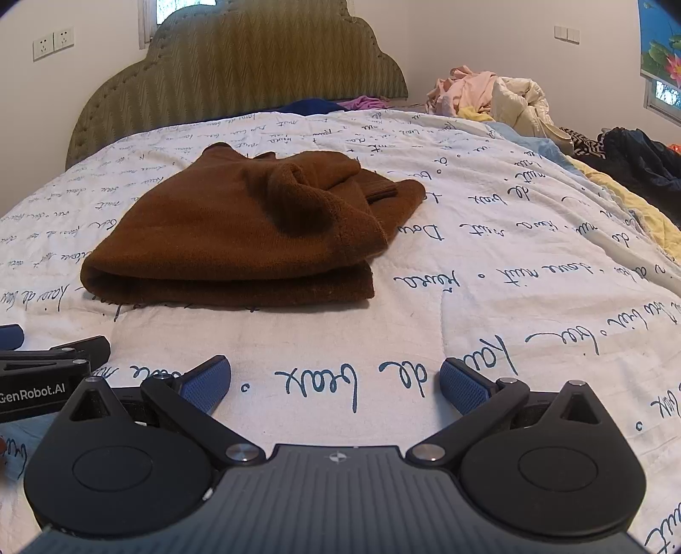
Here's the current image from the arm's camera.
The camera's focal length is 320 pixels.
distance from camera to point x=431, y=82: 185 cm.
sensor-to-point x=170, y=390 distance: 8 cm.
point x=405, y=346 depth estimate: 15 cm.
